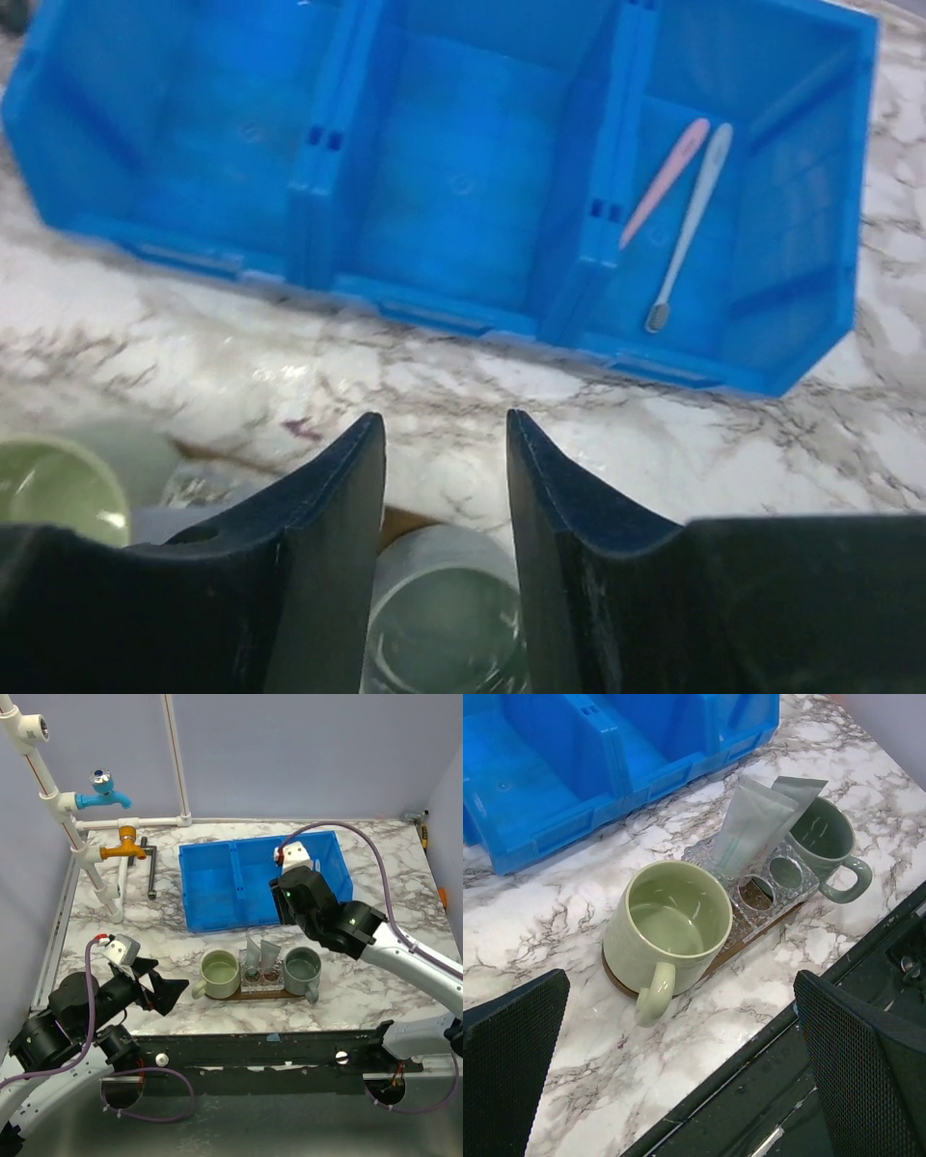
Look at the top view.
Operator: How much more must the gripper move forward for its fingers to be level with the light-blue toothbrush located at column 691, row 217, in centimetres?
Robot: 26.9
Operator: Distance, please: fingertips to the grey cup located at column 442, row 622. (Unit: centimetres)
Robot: 23.6
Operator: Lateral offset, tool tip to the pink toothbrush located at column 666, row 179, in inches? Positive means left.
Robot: -6.2
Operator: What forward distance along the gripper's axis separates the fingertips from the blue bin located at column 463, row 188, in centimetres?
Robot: 27.4
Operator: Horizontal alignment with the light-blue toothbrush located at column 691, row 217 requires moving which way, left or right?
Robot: right
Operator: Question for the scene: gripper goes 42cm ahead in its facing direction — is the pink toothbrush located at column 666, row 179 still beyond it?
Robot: nope
